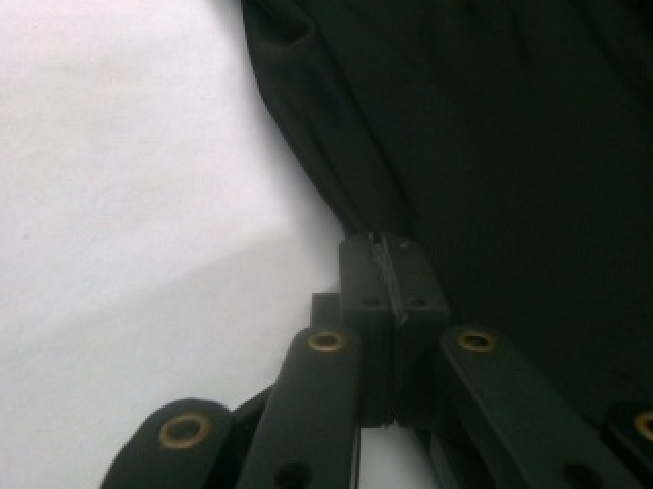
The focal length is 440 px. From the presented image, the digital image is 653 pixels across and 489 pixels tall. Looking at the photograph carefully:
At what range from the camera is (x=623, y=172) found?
0.153 metres

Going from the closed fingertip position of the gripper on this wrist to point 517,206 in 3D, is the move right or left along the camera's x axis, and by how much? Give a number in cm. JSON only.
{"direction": "right", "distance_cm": 4.3}

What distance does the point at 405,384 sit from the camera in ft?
0.245

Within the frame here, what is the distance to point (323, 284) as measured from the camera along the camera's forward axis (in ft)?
0.394

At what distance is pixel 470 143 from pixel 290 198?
55 mm

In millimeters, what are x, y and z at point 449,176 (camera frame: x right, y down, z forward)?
(34, -19, 120)

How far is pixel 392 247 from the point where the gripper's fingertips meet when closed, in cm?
2.3

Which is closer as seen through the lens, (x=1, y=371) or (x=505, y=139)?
(x=1, y=371)

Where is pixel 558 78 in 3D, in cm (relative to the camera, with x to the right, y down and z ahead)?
(8.6, -6.2, 16.2)

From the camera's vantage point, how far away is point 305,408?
5.8 cm

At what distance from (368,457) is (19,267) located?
0.295 ft

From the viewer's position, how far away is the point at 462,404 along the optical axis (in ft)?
0.202

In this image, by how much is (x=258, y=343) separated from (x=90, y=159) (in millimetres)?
64

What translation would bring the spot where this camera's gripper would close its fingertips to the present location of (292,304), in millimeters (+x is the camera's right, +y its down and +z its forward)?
(-20, 8, 3)

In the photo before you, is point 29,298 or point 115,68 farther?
point 115,68

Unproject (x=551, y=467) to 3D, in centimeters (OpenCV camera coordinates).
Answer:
(2.5, 2.5, 4.8)

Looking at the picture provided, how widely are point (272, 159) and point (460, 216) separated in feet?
0.175

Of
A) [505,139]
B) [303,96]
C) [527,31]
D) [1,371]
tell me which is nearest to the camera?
[1,371]

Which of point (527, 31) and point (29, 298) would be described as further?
point (527, 31)

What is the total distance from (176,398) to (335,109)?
8.1cm

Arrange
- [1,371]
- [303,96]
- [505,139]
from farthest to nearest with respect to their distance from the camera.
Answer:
[505,139] → [303,96] → [1,371]

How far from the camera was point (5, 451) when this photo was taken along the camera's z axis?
8.9 centimetres

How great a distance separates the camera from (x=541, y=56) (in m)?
0.163

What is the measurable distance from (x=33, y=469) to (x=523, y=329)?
0.113 m

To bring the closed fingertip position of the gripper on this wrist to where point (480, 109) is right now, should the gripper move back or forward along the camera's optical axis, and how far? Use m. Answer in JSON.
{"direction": "forward", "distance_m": 0.026}

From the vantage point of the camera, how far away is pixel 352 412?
58mm

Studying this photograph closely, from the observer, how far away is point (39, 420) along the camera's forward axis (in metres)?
0.093
